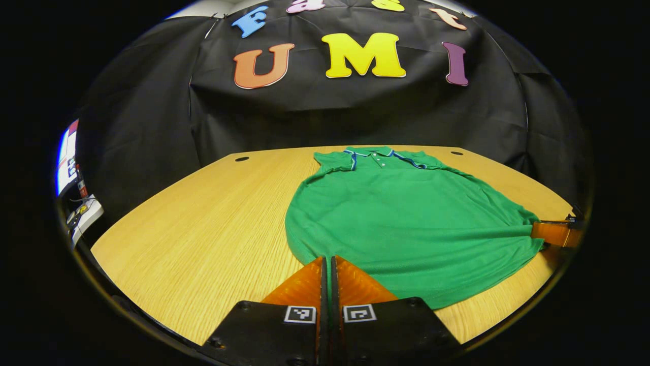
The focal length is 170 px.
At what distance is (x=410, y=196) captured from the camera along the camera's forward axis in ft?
0.769

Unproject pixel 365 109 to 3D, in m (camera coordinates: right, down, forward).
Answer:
(0.154, -0.322, 0.534)

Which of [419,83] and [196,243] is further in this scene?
[419,83]

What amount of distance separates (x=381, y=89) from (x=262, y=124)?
510 millimetres

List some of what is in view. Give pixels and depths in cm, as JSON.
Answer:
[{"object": "green shirt", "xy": [407, 218], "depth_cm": 18.9}, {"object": "wooden tabletop", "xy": [203, 229], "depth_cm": 18.4}]

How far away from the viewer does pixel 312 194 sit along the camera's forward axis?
0.263 meters

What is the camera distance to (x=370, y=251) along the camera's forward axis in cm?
14.6

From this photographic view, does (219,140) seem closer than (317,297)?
No

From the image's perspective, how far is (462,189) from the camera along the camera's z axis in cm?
22.4

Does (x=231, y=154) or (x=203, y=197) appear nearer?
(x=203, y=197)

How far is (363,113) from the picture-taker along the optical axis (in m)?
0.545

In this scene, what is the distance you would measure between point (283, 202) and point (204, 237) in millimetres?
138

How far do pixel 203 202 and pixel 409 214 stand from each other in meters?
0.356

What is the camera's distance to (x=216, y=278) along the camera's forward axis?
113mm

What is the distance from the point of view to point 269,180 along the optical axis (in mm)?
332

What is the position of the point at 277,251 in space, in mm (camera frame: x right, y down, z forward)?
(-50, 82, 157)

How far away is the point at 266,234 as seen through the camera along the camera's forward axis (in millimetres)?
183

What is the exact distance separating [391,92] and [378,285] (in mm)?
657
